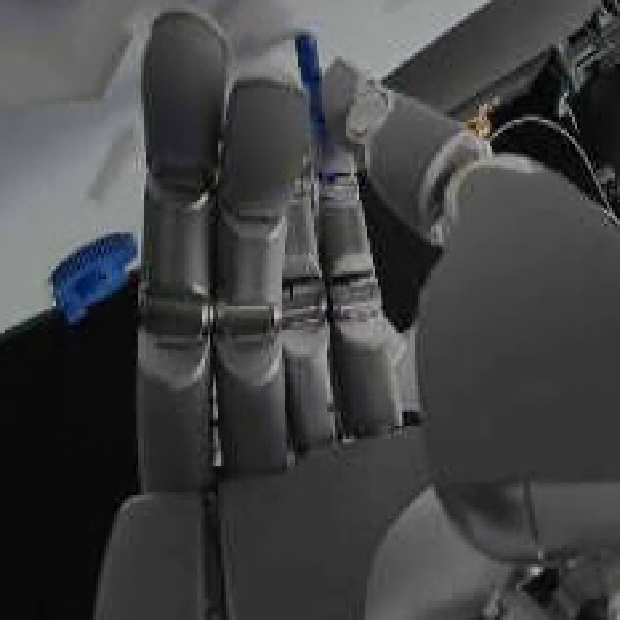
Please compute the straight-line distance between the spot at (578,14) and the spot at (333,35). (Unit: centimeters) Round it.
42 centimeters.
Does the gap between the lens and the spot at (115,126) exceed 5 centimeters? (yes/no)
Yes.
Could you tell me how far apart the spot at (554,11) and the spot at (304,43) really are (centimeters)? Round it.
33 centimeters.
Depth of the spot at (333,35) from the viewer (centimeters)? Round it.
13 centimeters.
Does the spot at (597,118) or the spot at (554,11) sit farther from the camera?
The spot at (597,118).
